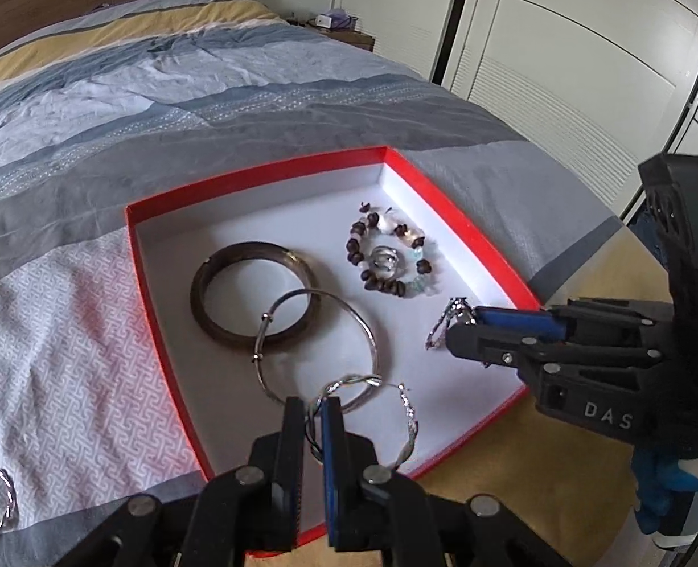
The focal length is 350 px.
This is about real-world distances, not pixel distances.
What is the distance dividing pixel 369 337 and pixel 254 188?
0.417 feet

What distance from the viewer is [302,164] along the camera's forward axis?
9.41 inches

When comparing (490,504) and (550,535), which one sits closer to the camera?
(490,504)

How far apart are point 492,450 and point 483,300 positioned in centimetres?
10.5

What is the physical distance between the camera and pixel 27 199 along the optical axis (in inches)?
8.88

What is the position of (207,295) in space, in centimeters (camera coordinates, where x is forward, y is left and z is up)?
(19.4, 8.3, -0.6)

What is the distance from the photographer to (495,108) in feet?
3.721

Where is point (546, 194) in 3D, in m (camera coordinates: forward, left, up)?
(0.374, -0.245, 0.113)

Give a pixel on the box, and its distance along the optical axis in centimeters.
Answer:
[256,175], 22.4 centimeters

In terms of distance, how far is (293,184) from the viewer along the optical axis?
0.246 metres

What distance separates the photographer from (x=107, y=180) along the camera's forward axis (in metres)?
0.254

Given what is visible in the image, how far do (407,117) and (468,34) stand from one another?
1071 millimetres

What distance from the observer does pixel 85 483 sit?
4.45 inches

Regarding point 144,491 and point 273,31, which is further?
point 273,31

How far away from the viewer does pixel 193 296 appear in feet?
0.600

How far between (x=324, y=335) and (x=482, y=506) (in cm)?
14.1

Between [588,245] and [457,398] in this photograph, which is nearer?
[457,398]

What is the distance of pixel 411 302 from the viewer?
0.731 feet

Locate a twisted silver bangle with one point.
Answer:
(404,422)
